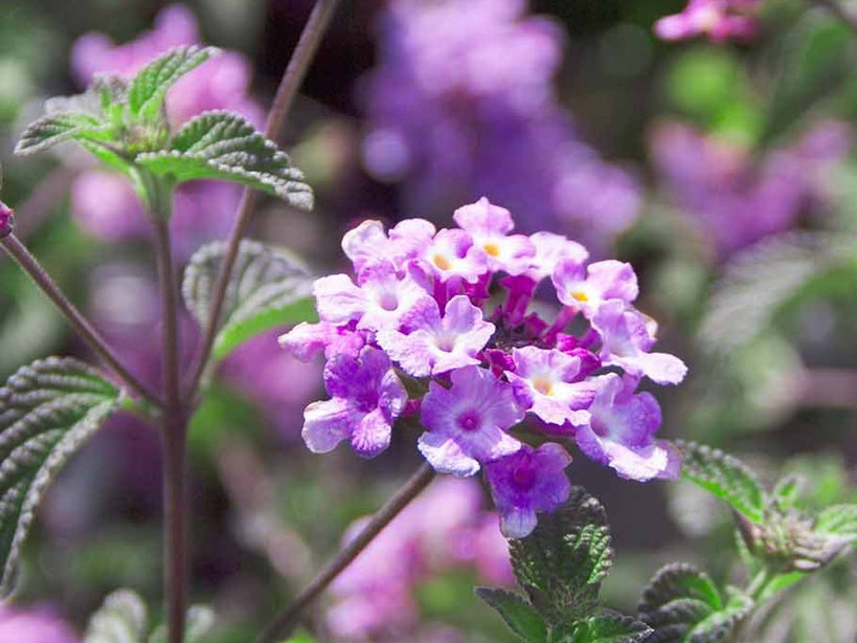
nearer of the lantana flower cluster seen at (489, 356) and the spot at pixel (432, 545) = The lantana flower cluster seen at (489, 356)
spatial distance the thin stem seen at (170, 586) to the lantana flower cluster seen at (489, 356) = 5.3 cm
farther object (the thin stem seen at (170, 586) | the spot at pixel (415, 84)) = The spot at pixel (415, 84)
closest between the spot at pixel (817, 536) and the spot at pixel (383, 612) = The spot at pixel (817, 536)
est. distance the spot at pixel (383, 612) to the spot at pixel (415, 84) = 11.1 cm
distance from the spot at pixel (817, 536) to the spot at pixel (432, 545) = 12.6 cm
